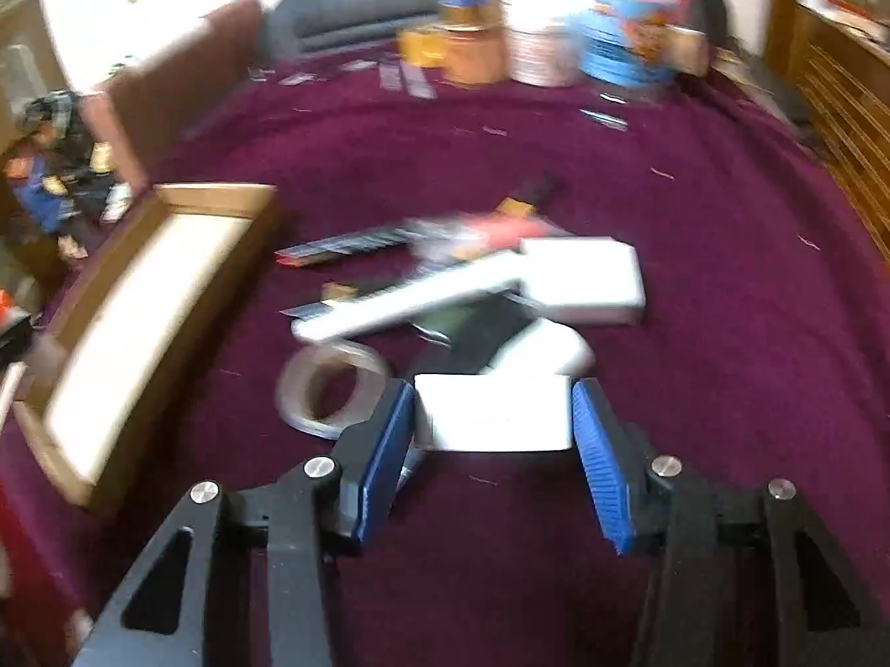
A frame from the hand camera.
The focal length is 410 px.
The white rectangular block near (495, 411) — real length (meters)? 0.041
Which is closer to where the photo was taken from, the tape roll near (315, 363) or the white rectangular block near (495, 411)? white rectangular block
